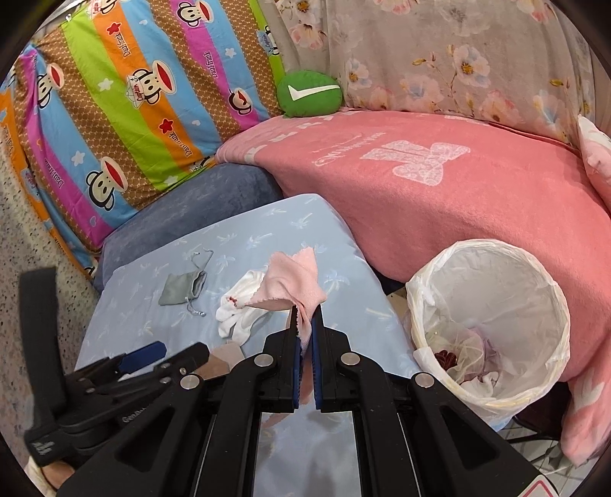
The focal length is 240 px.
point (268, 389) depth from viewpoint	0.069m
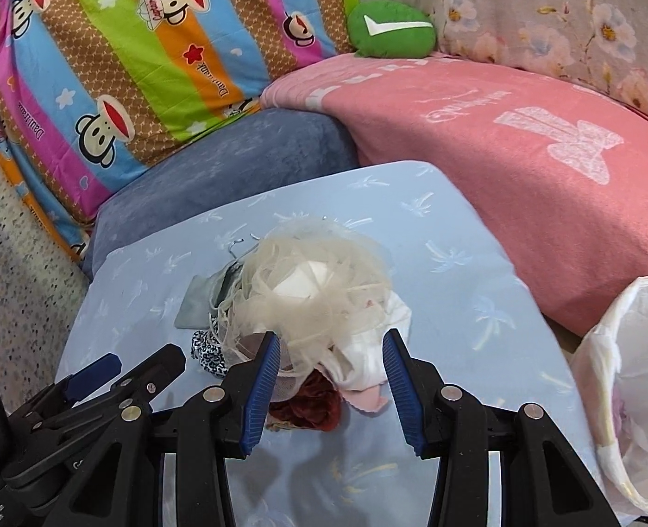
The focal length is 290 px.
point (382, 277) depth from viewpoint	0.222m
